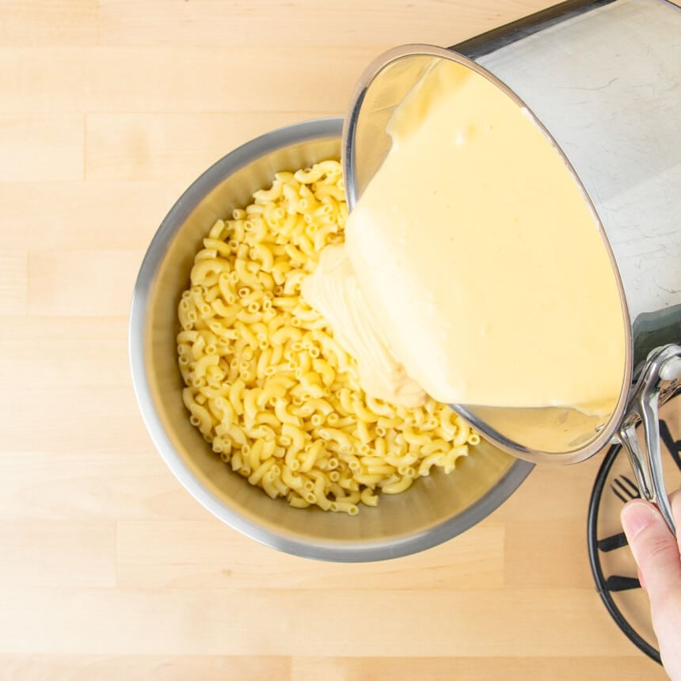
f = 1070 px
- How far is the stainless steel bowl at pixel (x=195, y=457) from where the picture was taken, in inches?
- About 24.8 in
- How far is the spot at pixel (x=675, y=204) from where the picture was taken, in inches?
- About 18.1 in
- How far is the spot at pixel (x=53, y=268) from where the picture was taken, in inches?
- About 26.9 in
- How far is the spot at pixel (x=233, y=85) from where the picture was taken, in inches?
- About 27.0 in
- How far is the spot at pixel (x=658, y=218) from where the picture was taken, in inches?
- About 18.0 in
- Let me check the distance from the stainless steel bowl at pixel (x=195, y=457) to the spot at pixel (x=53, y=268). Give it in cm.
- About 16.1 cm
